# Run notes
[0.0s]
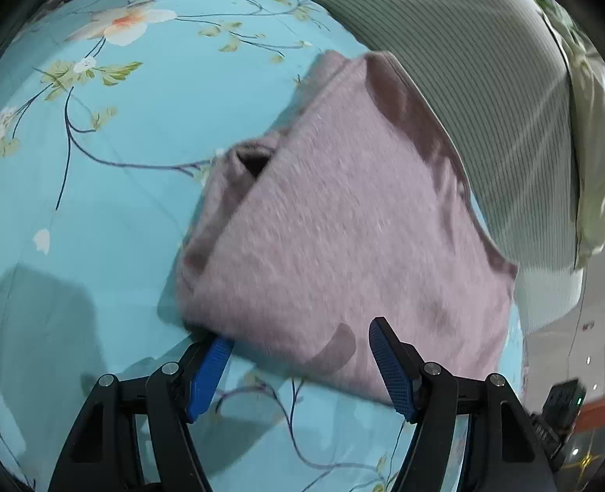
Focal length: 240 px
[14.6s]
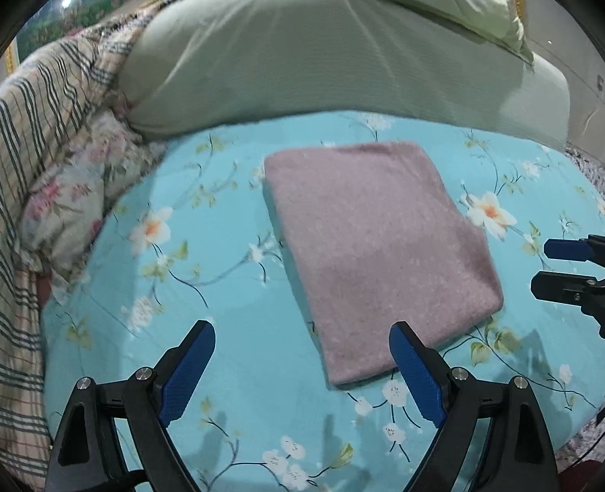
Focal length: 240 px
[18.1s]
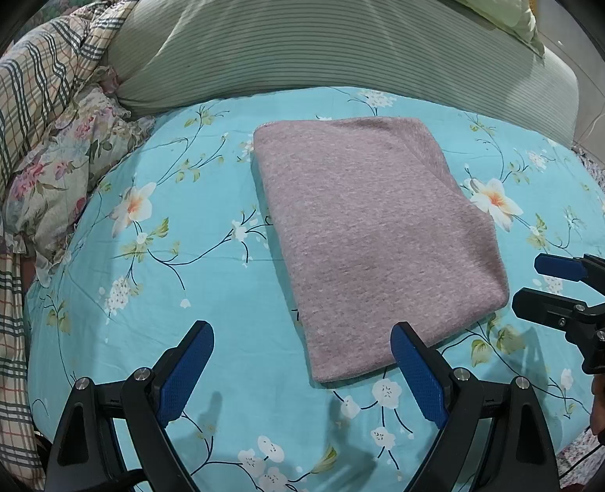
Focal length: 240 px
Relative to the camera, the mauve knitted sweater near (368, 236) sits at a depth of 0.215 m.
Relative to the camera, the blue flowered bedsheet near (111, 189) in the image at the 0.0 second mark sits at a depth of 0.091 m.
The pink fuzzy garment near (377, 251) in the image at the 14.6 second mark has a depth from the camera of 0.244 m.
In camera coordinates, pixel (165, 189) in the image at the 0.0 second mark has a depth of 0.110 m.
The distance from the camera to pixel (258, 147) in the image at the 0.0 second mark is 0.137 m.
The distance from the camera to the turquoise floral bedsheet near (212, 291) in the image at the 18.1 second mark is 0.237 m.
